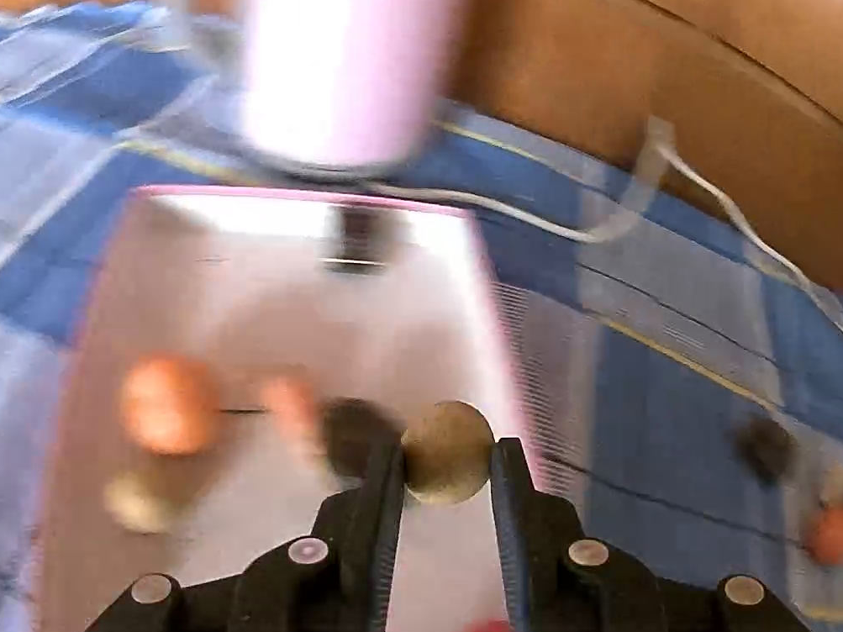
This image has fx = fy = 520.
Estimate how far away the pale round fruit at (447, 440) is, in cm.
12.4
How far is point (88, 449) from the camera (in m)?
0.17
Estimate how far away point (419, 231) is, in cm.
29.7
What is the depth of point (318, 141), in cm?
30.1
